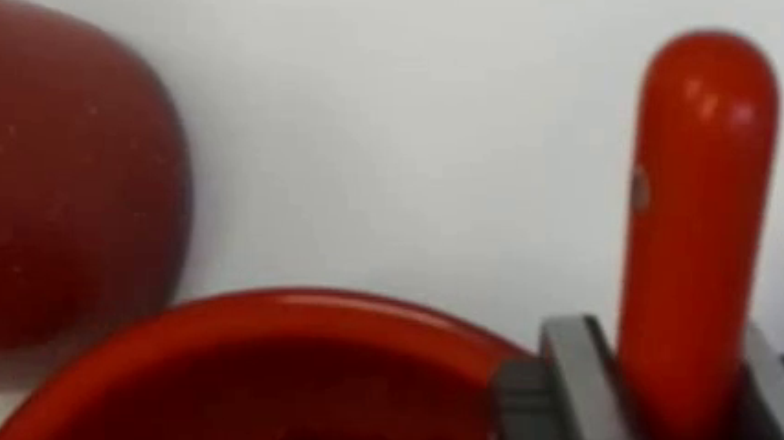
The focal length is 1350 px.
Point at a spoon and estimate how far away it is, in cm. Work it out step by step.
Location: (700, 202)
Opposite edges: (624, 293), (748, 306)
Size in the image = √((748 - 624)² + (306 - 293)²) = 125 px
True size ≈ 1.3 cm
Depth = focal length × true size / size in the image = 1350 × 1.3 / 125 = 14.0 cm
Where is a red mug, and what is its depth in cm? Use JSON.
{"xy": [2, 175], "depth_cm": 22.8}
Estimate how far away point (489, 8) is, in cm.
24.5
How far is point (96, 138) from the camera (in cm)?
25.2
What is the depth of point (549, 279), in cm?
23.9
